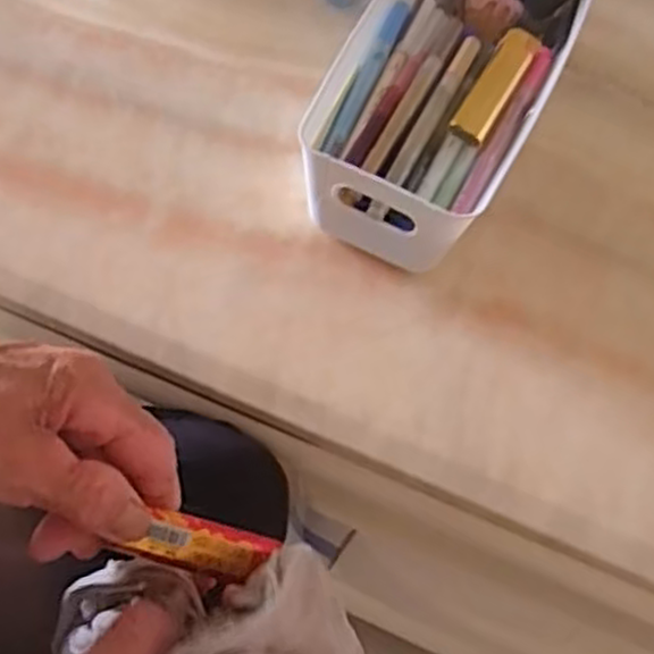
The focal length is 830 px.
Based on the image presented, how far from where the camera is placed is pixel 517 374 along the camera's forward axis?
0.466 metres

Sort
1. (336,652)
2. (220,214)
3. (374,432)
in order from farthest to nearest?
(220,214), (374,432), (336,652)

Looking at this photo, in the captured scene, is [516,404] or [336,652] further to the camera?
[516,404]

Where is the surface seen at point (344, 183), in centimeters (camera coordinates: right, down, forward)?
(0.9, -7.5, 42.6)

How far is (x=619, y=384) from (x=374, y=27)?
0.241 m

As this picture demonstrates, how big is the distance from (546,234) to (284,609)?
305 millimetres

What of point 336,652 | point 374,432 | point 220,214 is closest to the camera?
point 336,652

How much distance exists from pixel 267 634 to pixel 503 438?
200 mm

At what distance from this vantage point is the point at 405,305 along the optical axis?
18.79 inches

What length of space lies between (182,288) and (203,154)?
3.70 inches

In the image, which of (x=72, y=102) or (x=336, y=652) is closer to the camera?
(x=336, y=652)

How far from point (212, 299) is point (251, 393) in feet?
0.190

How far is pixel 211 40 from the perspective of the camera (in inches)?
21.67

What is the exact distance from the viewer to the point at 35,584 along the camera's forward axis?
0.368 metres

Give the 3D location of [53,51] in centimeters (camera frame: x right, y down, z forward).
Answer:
(-18.1, -18.2, 52.5)

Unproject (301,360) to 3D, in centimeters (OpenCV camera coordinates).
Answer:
(-1.4, 1.7, 45.4)

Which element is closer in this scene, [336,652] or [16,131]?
[336,652]

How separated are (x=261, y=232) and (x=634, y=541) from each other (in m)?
0.253

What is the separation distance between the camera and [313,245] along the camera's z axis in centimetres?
48.4

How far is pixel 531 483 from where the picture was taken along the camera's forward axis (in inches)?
17.19

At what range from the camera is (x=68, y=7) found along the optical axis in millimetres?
543

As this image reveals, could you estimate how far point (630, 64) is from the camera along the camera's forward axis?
0.585 m

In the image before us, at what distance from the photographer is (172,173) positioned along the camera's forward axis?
49.2cm
